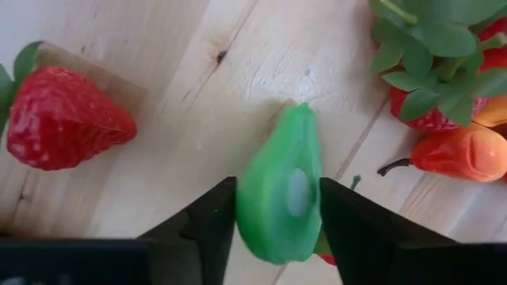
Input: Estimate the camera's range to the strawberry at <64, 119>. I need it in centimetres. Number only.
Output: 7.1
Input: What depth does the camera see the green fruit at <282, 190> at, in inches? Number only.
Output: 3.5
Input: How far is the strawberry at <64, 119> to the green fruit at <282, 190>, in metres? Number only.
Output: 0.069
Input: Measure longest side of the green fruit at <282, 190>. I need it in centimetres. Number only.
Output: 5.9
